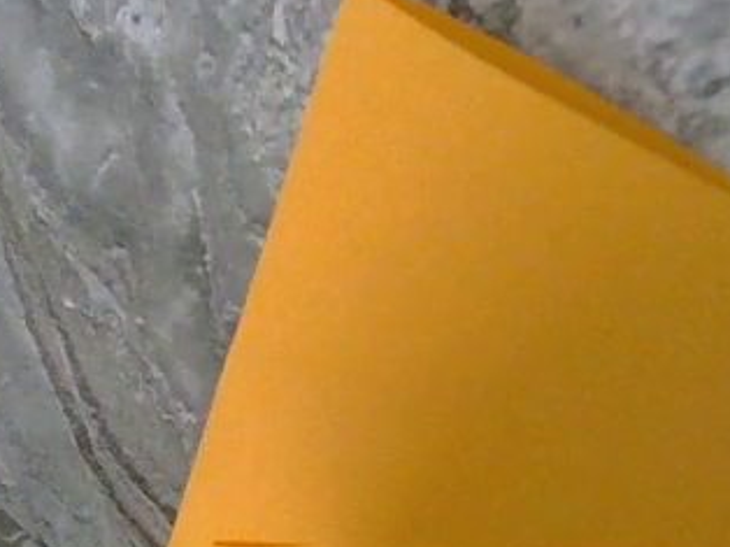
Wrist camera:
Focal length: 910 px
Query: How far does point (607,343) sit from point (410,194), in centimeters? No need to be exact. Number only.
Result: 2
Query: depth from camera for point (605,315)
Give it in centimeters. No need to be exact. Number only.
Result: 6
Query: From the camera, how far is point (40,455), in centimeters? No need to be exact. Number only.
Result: 12
